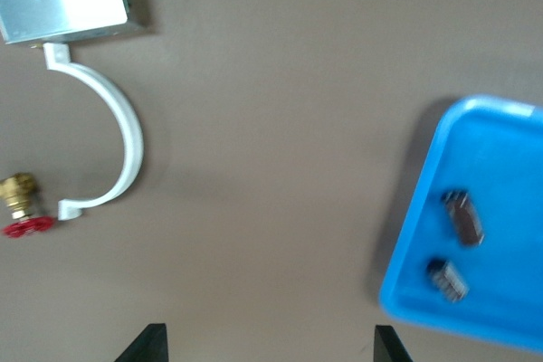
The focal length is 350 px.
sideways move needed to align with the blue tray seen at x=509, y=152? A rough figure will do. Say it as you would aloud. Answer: right: two hundred forty-six millimetres
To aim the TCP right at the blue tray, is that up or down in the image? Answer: up
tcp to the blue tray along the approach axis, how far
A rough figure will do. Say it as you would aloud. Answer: two hundred twenty-four millimetres
